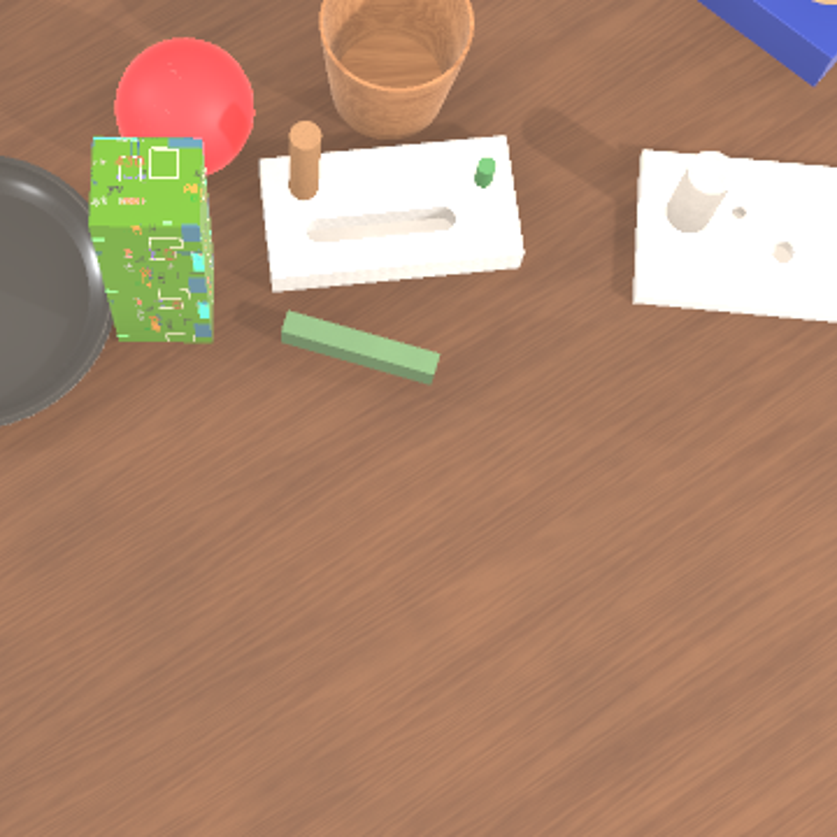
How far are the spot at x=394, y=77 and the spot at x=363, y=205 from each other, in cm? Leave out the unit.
7.8
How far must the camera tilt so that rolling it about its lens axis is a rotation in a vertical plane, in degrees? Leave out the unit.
73
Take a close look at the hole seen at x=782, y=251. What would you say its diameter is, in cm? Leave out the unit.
1.2
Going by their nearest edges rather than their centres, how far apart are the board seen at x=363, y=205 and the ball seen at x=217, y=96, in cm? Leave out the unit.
1.0
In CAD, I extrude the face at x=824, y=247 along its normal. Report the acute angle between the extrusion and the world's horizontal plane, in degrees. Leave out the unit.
90
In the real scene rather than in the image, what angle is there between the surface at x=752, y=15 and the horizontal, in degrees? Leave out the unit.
89
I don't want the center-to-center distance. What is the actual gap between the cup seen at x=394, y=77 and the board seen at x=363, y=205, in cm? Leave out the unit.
1.0
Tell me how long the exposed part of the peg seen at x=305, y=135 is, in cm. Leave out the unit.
5.7
